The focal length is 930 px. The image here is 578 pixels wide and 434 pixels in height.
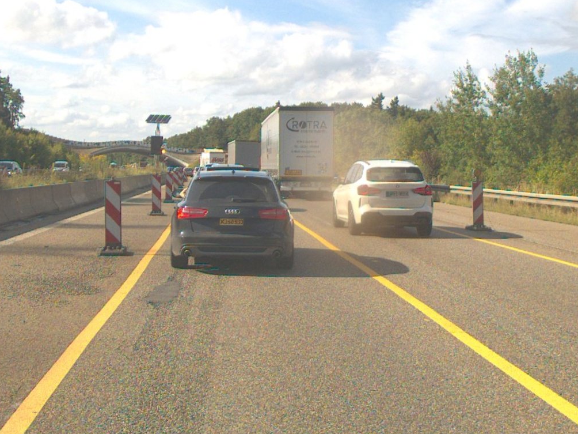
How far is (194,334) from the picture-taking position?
8567mm

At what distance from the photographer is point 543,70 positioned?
225 ft

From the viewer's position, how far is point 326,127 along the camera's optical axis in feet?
138

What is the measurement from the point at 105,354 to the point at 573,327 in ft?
15.0

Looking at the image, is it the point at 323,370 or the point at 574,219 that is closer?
the point at 323,370

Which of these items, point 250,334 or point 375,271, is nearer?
point 250,334

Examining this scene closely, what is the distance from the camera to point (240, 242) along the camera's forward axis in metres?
13.0

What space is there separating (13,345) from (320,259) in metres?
8.36

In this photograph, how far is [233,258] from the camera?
13.3 m

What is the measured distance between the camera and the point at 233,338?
8.35 m

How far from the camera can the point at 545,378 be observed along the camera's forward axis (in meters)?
6.96

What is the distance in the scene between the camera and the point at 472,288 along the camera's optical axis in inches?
475

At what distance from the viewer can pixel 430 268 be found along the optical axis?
14.3m

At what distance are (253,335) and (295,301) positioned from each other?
2.14 m

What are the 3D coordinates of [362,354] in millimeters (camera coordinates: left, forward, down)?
(-606, 7765, 1070)

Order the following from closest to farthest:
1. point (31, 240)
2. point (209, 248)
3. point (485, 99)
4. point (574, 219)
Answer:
point (209, 248), point (31, 240), point (574, 219), point (485, 99)

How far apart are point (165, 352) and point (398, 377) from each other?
196 centimetres

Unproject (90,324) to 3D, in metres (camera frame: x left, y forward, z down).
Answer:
(1.93, 9.03, 0.99)

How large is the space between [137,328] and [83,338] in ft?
2.29

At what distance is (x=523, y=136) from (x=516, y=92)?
12.5 feet

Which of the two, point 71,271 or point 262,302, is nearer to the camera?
point 262,302

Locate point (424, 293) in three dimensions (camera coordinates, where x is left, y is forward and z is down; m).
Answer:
(-1.64, 11.50, 0.89)

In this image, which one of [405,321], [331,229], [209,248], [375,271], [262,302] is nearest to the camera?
[405,321]
